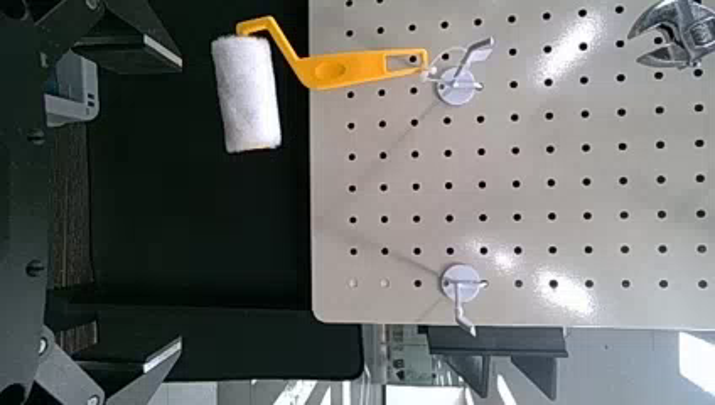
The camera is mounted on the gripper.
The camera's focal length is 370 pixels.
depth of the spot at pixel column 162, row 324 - 38.8 centimetres
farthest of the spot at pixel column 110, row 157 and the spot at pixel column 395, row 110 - the spot at pixel column 110, row 157
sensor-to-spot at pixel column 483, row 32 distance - 32.0 centimetres
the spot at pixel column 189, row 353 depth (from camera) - 38.6 centimetres
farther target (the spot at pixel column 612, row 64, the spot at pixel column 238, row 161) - the spot at pixel column 238, row 161
